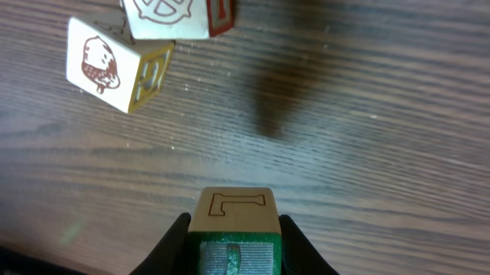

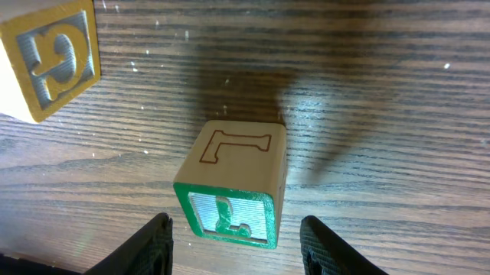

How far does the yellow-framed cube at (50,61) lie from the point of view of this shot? Roughly 6.6 centimetres
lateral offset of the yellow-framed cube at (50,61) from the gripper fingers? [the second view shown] 5.1 centimetres to the left
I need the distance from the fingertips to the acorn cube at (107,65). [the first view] Roughly 8.3 centimetres
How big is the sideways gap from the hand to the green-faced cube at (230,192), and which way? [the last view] 0.3 centimetres to the left
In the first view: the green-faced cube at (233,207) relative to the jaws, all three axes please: 0.3 centimetres to the left, 1.0 centimetres up, 0.1 centimetres back
